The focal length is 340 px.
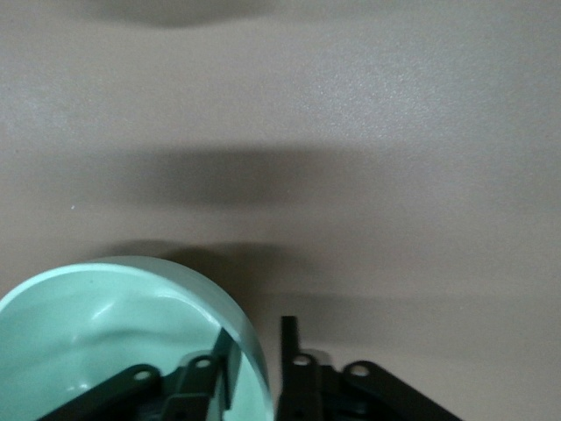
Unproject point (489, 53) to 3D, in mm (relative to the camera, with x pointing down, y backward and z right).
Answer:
(-70, -149, 92)

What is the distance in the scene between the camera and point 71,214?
0.18 meters

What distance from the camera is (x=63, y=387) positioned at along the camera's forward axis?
0.18 meters

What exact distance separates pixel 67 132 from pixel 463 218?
0.674ft

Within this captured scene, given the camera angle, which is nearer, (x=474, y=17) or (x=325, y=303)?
(x=474, y=17)

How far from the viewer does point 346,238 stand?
6.81 inches

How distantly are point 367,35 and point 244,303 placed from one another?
14.7 cm

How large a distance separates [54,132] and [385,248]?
181mm

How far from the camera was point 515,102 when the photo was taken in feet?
0.50

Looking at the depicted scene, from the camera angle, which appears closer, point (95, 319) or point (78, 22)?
point (78, 22)

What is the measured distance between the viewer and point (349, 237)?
17.3 centimetres

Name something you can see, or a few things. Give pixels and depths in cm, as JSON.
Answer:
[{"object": "green bowl", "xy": [123, 338], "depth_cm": 19.0}]

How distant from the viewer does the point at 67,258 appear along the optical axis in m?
0.19

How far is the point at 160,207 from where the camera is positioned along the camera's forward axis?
179 mm

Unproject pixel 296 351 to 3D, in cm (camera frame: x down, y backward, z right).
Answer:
(5.2, -12.6, 0.5)

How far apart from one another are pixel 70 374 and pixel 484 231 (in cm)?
22.9

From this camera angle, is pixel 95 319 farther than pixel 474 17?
Yes

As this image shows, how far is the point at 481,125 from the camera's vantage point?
156mm
